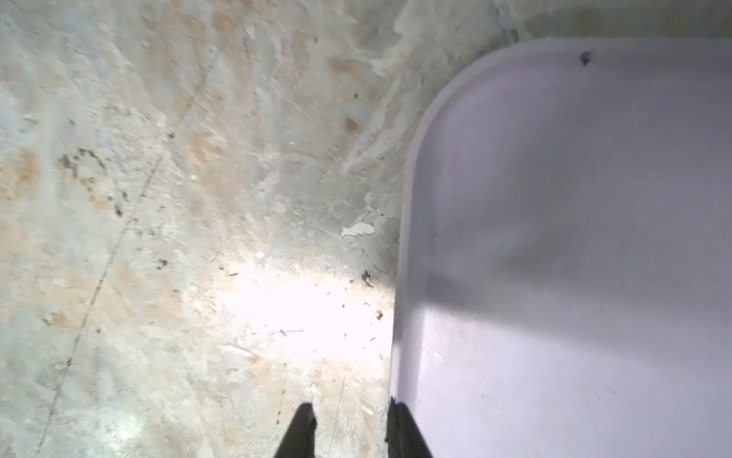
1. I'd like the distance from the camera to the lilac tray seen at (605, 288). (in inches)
4.6 inches
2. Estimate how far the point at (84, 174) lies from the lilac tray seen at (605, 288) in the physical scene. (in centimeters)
18.7 centimeters
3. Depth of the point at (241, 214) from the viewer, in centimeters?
13.1 centimeters
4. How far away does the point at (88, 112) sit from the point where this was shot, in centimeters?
13.0 centimeters
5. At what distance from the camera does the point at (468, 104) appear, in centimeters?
10.9 centimeters
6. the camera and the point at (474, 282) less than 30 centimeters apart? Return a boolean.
True
